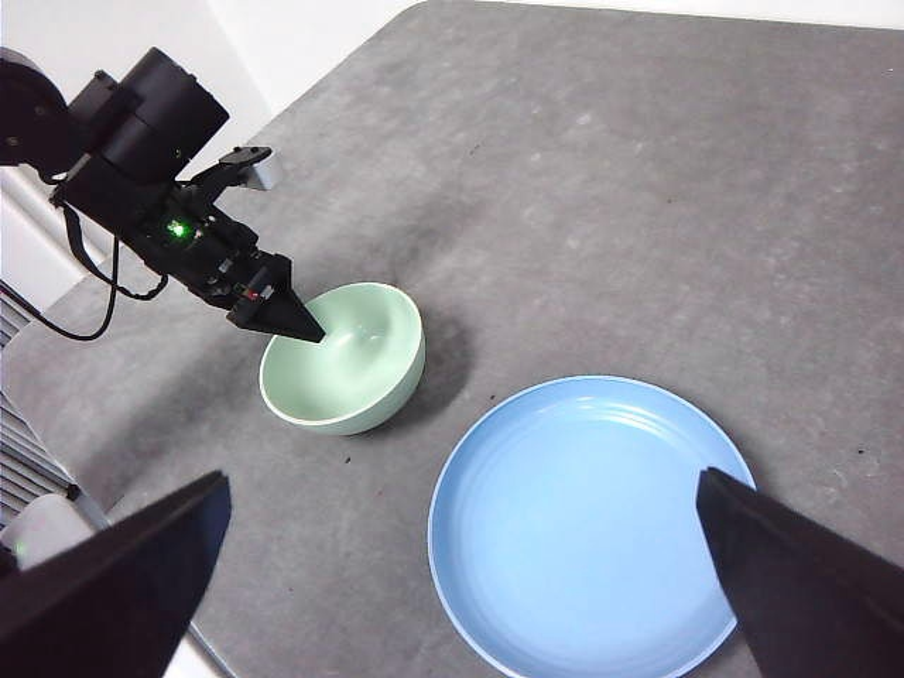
- Up or down in the image: which way must the green bowl seen at x=343, y=384 move to reach the blue plate seen at x=572, y=565?
1) down
2) up
- 1)
- The blue plate seen at x=572, y=565 is the destination. Which way should the green bowl seen at x=343, y=384 be pushed: left or right?
1) left
2) right
- 2)
- Does a 10 inches forward stroke of the gripper carry the fingertips past the green bowl seen at x=343, y=384?
1) Yes
2) No
- 2)
- If the gripper moves 4 inches straight forward, do its fingertips overshoot the position level with the blue plate seen at x=572, y=565?
1) Yes
2) No
- 2)
